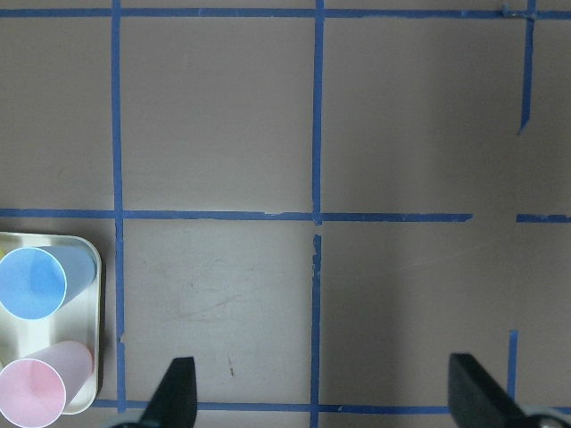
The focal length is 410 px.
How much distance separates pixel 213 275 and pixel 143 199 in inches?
4.99

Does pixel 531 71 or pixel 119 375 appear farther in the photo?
pixel 119 375

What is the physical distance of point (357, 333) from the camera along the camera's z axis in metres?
0.509

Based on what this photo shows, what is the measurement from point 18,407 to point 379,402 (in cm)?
41.3

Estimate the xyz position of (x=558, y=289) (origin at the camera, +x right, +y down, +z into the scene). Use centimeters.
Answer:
(32.8, 8.9, 50.0)

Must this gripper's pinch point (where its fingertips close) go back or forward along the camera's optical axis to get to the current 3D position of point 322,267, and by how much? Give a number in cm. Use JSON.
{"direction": "forward", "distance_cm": 34.4}

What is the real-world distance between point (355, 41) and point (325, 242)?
24.1 centimetres

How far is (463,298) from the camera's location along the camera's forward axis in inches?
19.81

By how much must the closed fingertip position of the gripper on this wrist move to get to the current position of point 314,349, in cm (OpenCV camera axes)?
(2.0, 10.8, 35.1)

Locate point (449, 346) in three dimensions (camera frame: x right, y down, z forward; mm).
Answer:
(198, 161, 508)

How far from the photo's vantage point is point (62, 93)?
1.627ft

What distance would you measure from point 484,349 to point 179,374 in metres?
0.480

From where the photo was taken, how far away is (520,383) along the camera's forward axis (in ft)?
1.671

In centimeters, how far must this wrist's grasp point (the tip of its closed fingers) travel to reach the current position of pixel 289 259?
34.4

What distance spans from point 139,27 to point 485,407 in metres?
0.519

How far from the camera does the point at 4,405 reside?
43.7 cm

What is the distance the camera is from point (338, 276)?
50.4 centimetres

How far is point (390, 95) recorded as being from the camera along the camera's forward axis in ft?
1.603

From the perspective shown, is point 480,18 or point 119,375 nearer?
point 480,18

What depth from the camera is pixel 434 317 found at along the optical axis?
0.505m

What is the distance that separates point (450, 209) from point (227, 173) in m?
0.270

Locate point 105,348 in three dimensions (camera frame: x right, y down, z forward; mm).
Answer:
(-227, 166, 516)

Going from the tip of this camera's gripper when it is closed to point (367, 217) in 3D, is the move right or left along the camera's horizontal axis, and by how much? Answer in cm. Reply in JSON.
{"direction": "right", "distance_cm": 8.3}

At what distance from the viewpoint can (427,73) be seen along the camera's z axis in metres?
0.486
